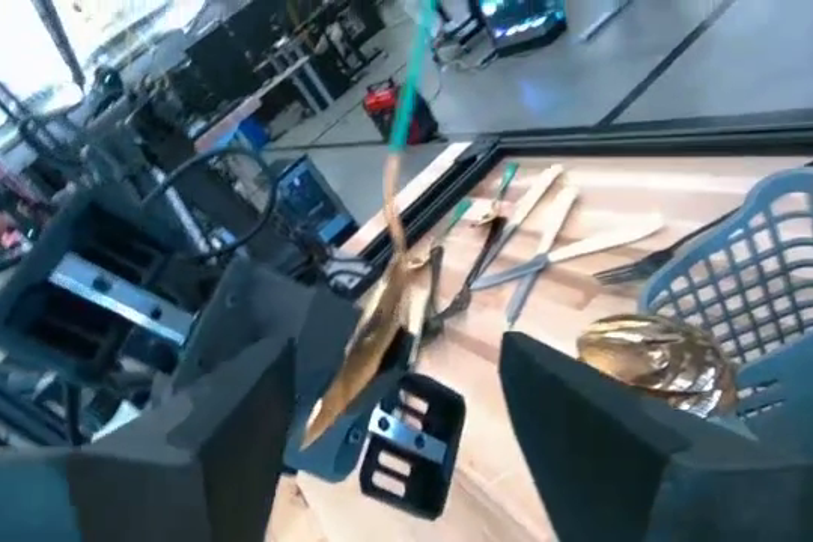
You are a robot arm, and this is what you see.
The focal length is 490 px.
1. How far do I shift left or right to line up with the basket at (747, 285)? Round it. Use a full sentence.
The left-right offset of the basket with respect to the end effector is 20 centimeters to the right.
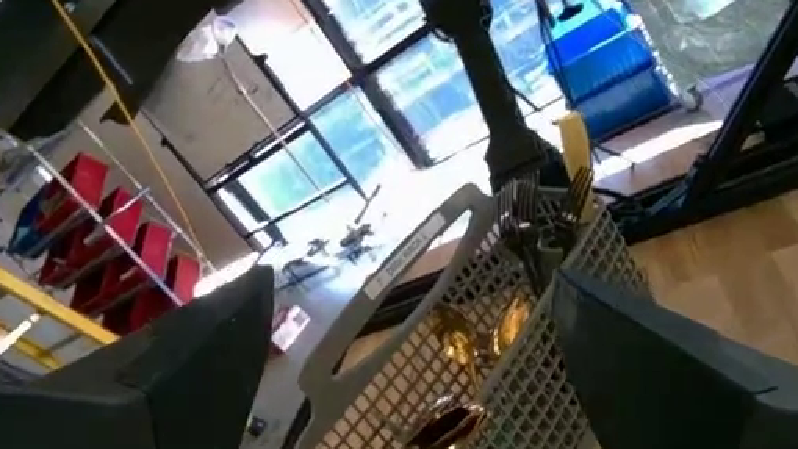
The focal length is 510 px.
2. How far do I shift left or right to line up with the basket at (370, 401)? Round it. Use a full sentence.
The left-right offset of the basket with respect to the end effector is 1 centimeter to the left.
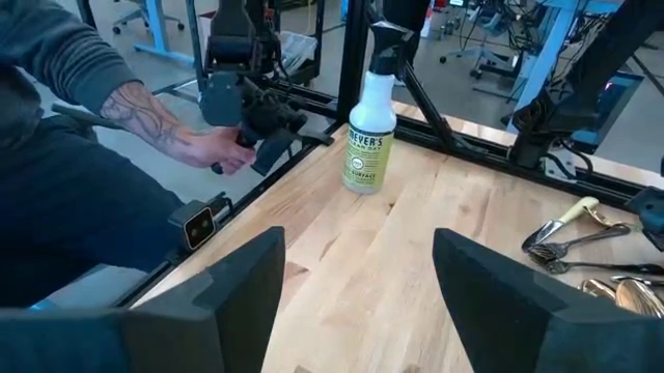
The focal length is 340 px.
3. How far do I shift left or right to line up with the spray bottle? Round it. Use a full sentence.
The left-right offset of the spray bottle with respect to the end effector is 5 centimeters to the right.
